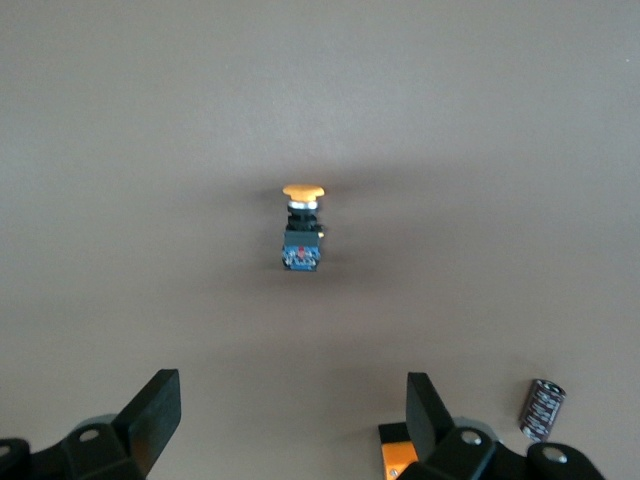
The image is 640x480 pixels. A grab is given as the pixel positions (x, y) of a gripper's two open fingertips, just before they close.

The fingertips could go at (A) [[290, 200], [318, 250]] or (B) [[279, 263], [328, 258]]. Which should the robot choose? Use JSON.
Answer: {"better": "B", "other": "too_narrow"}

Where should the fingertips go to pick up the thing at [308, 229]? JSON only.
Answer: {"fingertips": [[275, 225], [333, 226]]}

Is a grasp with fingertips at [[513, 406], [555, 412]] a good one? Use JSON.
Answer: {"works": true}

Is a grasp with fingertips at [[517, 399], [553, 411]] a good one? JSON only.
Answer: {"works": true}

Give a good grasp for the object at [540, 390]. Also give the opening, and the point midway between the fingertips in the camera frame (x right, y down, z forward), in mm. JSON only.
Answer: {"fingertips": [[499, 424], [558, 424]], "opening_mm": 70, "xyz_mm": [240, 213, 446]}

